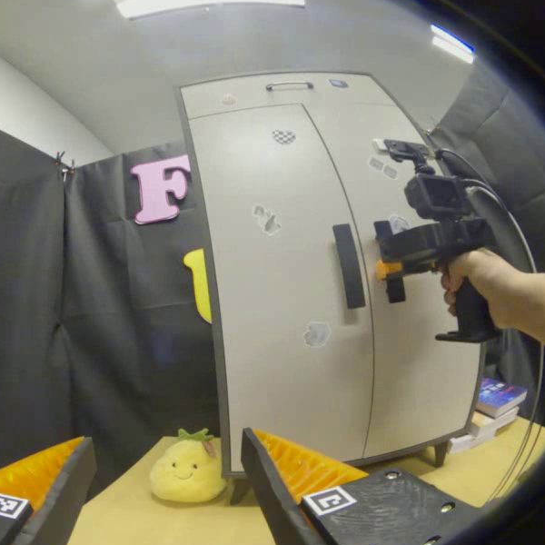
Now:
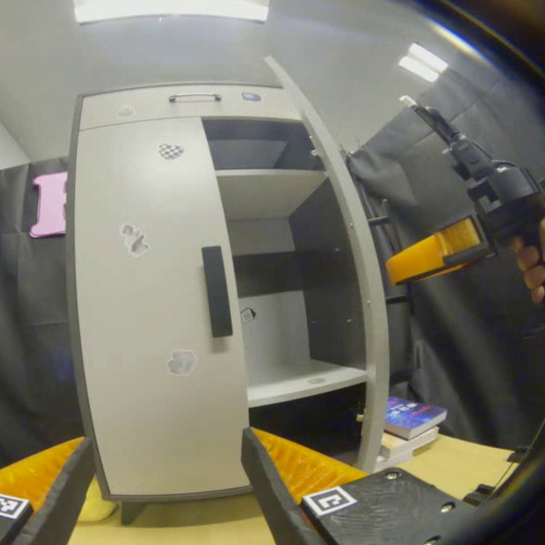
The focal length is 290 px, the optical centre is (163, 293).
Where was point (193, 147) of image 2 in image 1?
[304, 132]
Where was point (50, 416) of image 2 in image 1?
[159, 397]
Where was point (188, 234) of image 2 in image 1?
[316, 213]
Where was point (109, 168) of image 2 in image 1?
[229, 153]
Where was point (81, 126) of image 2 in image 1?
[188, 115]
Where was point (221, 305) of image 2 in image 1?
[353, 279]
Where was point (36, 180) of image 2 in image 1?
[134, 170]
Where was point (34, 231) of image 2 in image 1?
[139, 218]
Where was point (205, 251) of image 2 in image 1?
[336, 228]
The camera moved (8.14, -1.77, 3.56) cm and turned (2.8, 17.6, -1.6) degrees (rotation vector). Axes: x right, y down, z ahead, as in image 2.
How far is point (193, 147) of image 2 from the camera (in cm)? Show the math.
Match in image 1: (304, 132)
Lens distortion: too large to triangulate
Depth by eye ~ 50.0 cm
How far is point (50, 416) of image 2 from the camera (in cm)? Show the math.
Match in image 1: (159, 397)
Lens distortion: too large to triangulate
Depth by eye ~ 96.3 cm
